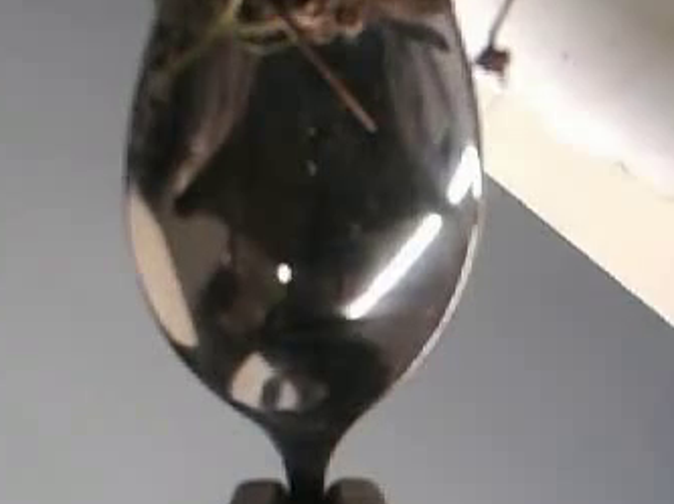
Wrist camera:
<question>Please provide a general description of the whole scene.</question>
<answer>A shiny metal spoon occupies the centre of the view, with bright reflections on its surface and its narrow neck between two dark gripper tips at the bottom. Brown and greenish stringy material lies at the top of the spoon. The background is a plain grey surface, with a pale, cream-edged object at the upper right bearing a small dark fragment.</answer>
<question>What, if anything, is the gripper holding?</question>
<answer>A shiny metal spoon</answer>
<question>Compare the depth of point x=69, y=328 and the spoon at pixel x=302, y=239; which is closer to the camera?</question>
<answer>spoon at pixel x=302, y=239</answer>
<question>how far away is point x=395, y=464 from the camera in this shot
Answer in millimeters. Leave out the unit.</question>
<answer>656</answer>
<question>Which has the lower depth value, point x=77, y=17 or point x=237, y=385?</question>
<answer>point x=237, y=385</answer>
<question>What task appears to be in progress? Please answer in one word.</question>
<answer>Scooping</answer>
